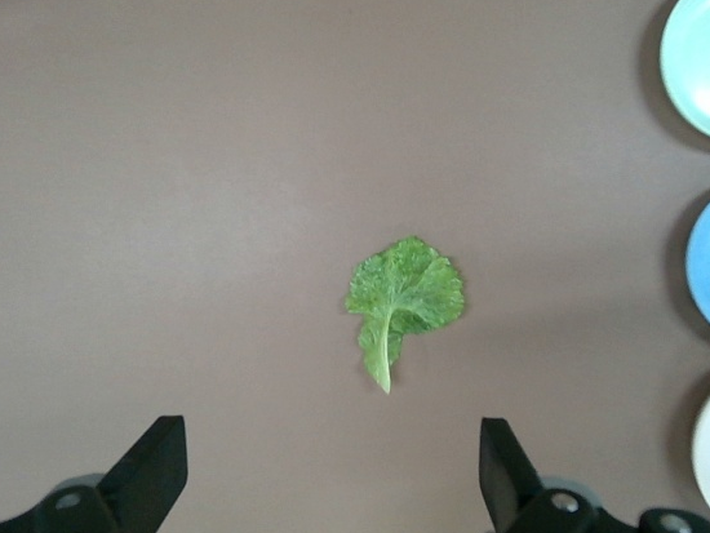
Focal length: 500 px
From where this photo was taken, how far away is the point at (341, 118)?
57.3 centimetres.
From where this photo was taken, how far away is the point at (58, 155)?
59.8 centimetres.
From where this photo was taken, how far away is the point at (531, 38)?
55.4 centimetres.
